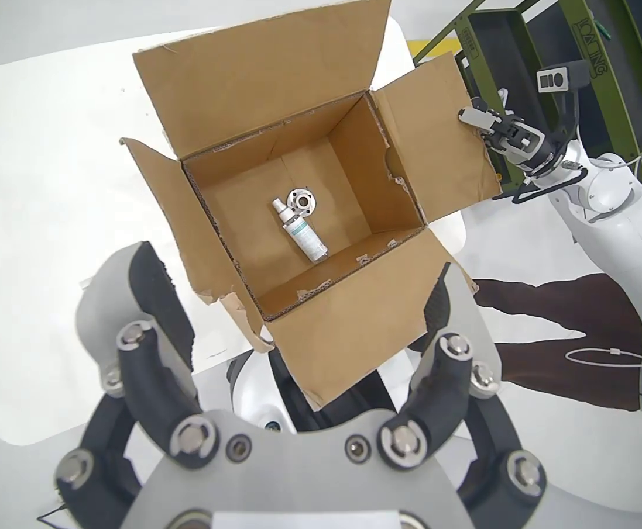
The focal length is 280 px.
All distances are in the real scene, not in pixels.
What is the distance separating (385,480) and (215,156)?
386 mm

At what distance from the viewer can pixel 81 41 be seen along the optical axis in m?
0.861

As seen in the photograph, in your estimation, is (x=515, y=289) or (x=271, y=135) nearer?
(x=271, y=135)

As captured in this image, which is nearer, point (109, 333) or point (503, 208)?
point (109, 333)

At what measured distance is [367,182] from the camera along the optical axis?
523 millimetres

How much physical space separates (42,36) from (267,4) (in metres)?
0.898

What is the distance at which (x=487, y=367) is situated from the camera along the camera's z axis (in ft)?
0.276

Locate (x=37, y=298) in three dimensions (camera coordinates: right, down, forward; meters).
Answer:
(-0.443, 0.056, 0.388)

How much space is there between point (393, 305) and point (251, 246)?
0.888ft

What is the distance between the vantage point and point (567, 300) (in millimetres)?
905

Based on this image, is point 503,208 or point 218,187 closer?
point 218,187

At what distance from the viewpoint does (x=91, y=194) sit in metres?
0.414

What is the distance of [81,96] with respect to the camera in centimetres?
40.2

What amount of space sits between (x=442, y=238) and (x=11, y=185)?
0.817m

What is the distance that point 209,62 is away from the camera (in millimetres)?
240

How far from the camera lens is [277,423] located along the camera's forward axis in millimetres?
785

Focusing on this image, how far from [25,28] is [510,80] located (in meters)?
1.838

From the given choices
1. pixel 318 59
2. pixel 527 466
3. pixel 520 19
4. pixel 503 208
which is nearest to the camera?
pixel 527 466

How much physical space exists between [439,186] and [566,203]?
208mm

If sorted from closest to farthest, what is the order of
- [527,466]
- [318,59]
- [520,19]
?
[527,466] → [318,59] → [520,19]

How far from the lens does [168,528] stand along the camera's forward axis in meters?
0.047

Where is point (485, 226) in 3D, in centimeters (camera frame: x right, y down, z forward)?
(90.4, -20.9, 157.2)

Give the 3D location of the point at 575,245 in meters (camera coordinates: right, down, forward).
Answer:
(1.681, -0.122, 1.865)
